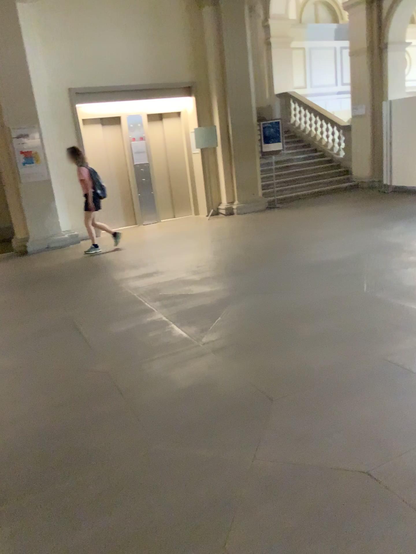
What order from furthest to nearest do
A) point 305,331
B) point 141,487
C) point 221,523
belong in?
point 305,331 → point 141,487 → point 221,523

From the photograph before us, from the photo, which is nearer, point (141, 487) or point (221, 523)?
point (221, 523)

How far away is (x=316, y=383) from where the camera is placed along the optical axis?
9.18ft

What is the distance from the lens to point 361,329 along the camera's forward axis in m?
3.49

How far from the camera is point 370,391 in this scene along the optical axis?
8.65ft

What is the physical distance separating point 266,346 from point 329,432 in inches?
43.0

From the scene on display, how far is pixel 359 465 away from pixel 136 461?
41.7 inches

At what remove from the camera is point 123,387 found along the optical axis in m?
3.01

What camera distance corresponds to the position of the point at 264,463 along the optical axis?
2162 millimetres

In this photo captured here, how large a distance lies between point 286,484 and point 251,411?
0.60 m

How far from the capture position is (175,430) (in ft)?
8.14

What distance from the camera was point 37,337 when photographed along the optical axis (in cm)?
404

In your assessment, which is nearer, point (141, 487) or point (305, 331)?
point (141, 487)

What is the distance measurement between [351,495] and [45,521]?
129 centimetres

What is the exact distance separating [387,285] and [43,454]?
10.9 ft

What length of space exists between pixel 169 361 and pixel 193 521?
4.95 ft

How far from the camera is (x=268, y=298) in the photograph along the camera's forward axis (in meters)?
4.31

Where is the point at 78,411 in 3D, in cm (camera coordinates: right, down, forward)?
(-78, 85, 279)

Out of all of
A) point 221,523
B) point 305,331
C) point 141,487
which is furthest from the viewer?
point 305,331

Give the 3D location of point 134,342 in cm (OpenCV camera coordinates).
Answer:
(-59, 57, 371)

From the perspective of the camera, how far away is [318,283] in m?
4.55

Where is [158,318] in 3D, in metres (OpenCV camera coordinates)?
(-0.44, 0.43, 4.16)
